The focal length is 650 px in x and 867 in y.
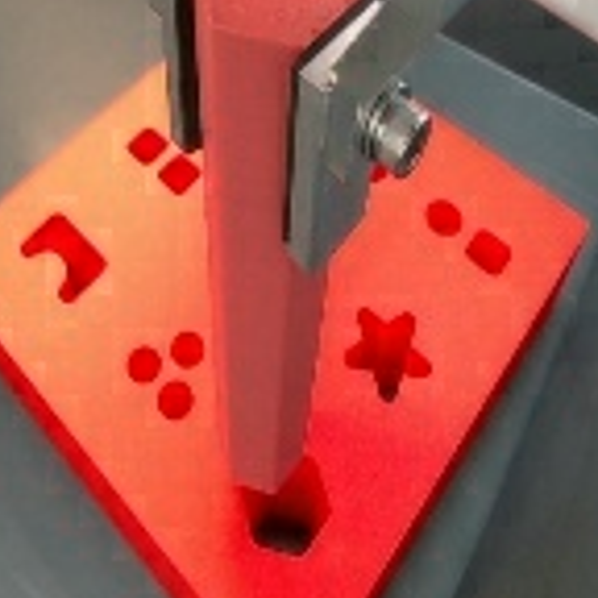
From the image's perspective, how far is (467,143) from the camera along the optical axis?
0.35 metres

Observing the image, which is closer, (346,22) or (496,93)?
(346,22)

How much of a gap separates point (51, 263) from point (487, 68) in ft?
1.03

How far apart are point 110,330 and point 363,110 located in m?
0.20

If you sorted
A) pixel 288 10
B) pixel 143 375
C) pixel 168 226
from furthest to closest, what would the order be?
1. pixel 168 226
2. pixel 143 375
3. pixel 288 10

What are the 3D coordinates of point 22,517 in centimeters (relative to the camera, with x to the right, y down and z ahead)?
(-13.1, 7.8, 29.5)

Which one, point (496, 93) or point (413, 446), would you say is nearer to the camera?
point (413, 446)

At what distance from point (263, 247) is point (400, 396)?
142mm

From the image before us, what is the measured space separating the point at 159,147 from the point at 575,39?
0.27m

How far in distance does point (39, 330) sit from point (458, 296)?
0.630 ft

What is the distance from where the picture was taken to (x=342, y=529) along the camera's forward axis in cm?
25.1

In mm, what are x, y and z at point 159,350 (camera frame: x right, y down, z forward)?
(-62, 17, 283)

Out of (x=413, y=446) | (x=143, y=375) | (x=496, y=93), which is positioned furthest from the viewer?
(x=496, y=93)

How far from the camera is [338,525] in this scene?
0.25m

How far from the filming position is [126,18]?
1.543 feet

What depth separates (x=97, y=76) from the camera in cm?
43.9

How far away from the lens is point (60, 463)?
0.31 metres

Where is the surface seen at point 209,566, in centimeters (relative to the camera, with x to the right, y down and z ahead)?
(-3.4, 7.5, 24.1)

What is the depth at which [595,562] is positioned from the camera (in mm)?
252

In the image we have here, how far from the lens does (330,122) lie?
0.378 feet

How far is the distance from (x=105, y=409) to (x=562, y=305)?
248mm

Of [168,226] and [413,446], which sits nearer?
[413,446]

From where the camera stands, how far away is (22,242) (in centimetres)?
30.6
